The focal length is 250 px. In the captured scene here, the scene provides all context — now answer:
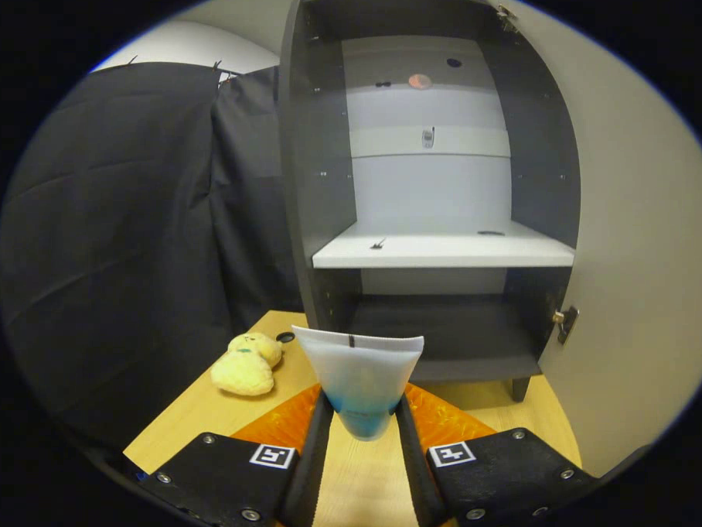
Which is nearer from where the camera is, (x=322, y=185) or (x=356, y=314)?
(x=322, y=185)

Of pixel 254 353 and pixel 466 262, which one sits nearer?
pixel 466 262

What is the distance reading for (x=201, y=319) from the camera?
795mm

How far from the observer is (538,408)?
0.288m

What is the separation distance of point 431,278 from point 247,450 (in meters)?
0.528

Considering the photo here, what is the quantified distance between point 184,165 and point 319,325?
0.861m

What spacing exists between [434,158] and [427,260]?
1.074 feet

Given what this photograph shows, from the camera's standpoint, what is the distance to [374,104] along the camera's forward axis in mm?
449

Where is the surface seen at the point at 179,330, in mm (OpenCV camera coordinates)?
(-606, 256, 710)

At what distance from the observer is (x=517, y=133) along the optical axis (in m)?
0.350

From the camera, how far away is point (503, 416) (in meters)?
0.302

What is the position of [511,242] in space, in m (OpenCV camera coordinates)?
(0.215, -0.036, 0.292)

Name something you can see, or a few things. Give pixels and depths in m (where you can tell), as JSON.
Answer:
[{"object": "yellow plush toy", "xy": [248, 363], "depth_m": 0.421}, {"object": "small knob", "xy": [560, 318], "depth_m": 0.234}, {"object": "cabinet", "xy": [434, 182], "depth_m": 0.482}, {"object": "wooden counter", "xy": [190, 422], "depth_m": 0.333}, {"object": "soft squeeze tube", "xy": [360, 376]}, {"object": "pale shelf", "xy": [441, 250], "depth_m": 0.283}]

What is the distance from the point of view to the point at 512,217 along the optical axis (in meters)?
0.458

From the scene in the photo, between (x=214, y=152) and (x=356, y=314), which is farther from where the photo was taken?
(x=214, y=152)

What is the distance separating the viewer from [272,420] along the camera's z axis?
0.090 m

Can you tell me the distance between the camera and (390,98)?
0.437 m

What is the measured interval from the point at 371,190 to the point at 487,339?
403 millimetres
